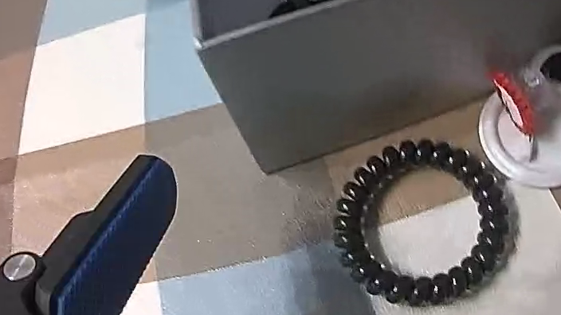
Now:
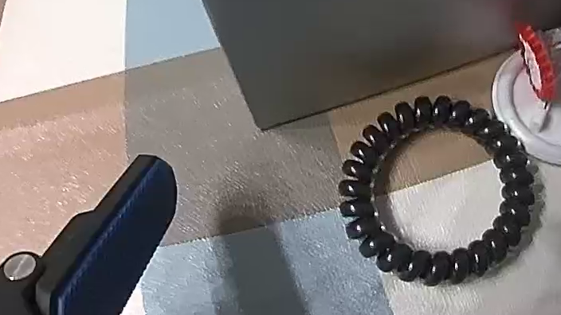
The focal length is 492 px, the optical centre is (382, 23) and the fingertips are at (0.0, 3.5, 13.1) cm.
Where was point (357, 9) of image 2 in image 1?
[342, 70]
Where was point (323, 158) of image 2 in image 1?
[321, 197]
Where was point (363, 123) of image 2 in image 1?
[354, 165]
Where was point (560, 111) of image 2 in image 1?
[544, 141]
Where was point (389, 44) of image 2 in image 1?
[375, 97]
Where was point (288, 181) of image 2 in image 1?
[290, 218]
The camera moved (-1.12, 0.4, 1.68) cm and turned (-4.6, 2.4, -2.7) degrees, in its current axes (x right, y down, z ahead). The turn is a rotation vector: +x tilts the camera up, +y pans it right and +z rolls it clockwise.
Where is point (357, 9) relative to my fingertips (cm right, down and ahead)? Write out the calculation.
In image 1: (342, 70)
Lens distortion: small
With the camera's turn undone = (342, 70) rotated by (4.6, -2.4, 2.7) degrees = (320, 28)
Parallax in x = 320 − 357 = -37 px
Pixels from centre = 320 − 382 = -62 px
Depth = (focal length × move right − pixels from centre × move ahead) / parallax = (492 × (-1.12) − (-62) × 1.68) / (-37) = (-551.04 − (-104.16)) / (-37) = -446.88 / (-37) = 12.1 cm
Right of the camera = (x − centre x) × depth / focal length = (357 − 382) × 12.1 / 492 = -0.6 cm
Down from the camera = (y − centre y) × depth / focal length = (9 − 23) × 12.1 / 492 = -0.3 cm
From the fingertips = (right, down, depth) − fingertips = (-0.6, -0.3, 12.1) − (0.0, 3.5, 13.1) = (-0.6, -3.8, -1.0) cm
Between the fingers? no
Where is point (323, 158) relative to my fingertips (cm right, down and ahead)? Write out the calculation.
In image 1: (321, 197)
Lens distortion: too large to triangulate
Estimated depth ≈ 13.3 cm
Right of the camera ≈ -1.6 cm
Down from the camera ≈ 3.8 cm
From the fingertips = (right, down, depth) − fingertips = (-1.6, 3.8, 13.3) − (0.0, 3.5, 13.1) = (-1.6, 0.3, 0.2) cm
Between the fingers? yes
